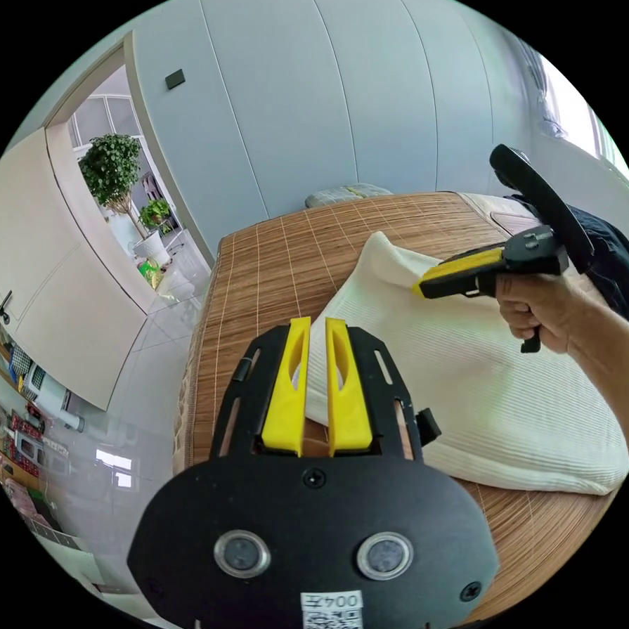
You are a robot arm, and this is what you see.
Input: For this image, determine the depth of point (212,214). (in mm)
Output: 1185 millimetres
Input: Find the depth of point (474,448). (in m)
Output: 0.16 metres
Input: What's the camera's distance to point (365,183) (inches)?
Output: 42 inches
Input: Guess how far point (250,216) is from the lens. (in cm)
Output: 125 centimetres
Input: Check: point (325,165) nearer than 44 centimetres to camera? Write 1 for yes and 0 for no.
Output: 0
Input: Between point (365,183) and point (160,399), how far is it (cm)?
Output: 198 centimetres
